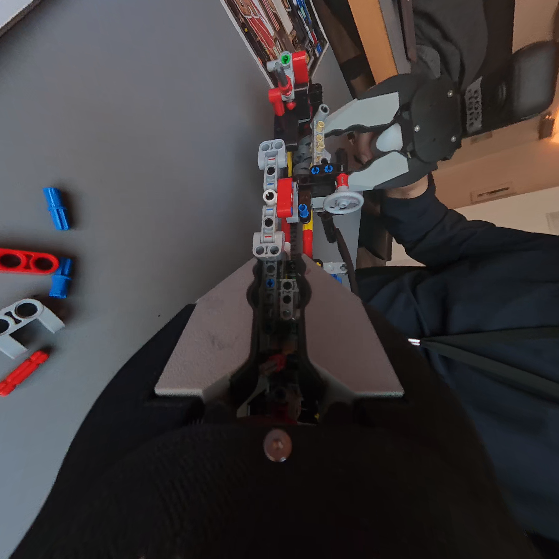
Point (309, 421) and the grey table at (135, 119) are 0.18 m apart.
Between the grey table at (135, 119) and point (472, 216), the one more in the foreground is the grey table at (135, 119).
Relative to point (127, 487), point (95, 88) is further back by 0.07 m.
